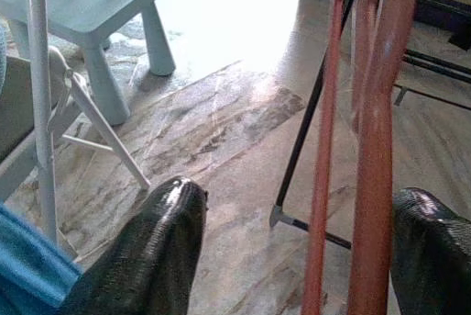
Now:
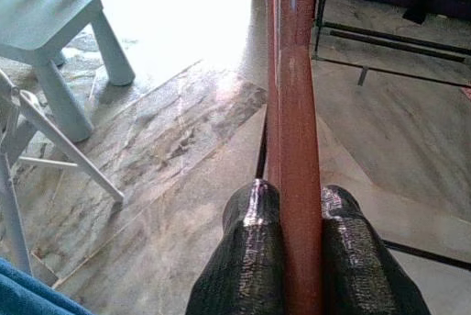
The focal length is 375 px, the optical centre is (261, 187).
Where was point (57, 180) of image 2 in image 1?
[88, 160]
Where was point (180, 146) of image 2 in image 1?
[211, 143]
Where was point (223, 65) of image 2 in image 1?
[262, 68]
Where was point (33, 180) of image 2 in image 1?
[66, 157]
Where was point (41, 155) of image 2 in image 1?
[76, 134]
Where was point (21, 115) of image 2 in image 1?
[70, 96]
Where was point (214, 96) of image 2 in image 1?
[250, 98]
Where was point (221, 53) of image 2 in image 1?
[261, 56]
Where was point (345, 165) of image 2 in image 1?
hidden
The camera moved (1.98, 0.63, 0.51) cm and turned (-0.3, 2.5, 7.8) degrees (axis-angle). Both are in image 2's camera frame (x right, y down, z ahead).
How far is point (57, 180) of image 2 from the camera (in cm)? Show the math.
Same point in image 1: (88, 160)
Lens distortion: small
Without the rotation = (88, 160) rotated by (0.3, -2.5, -7.8) degrees = (65, 183)
Disparity in x = 65 - 57 = 8 px, too small to triangulate
Depth by eye: about 91.2 cm
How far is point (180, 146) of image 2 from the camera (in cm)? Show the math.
Same point in image 1: (211, 143)
Lens distortion: small
Without the rotation = (211, 143) rotated by (0.3, -2.5, -7.8) degrees = (189, 149)
Disparity in x = 189 - 180 = 9 px, too small to triangulate
Depth by eye: about 98.3 cm
